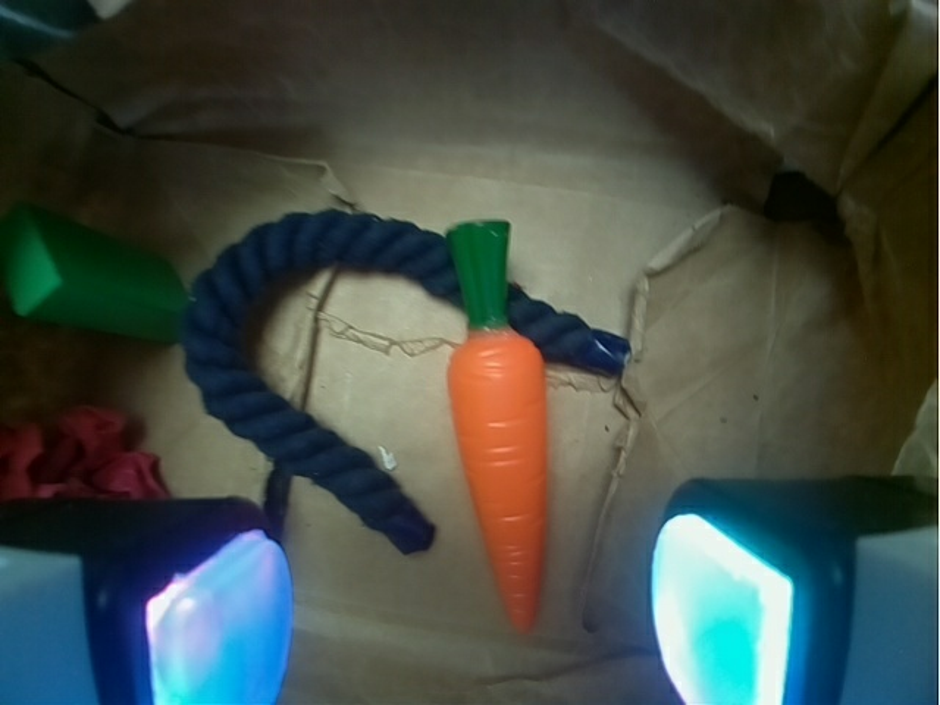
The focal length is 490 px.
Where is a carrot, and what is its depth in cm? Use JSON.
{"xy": [497, 367], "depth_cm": 13.0}
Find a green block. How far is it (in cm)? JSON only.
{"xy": [69, 275], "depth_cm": 11.3}
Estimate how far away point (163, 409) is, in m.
0.164
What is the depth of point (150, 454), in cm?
16.1
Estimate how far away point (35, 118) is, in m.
0.123
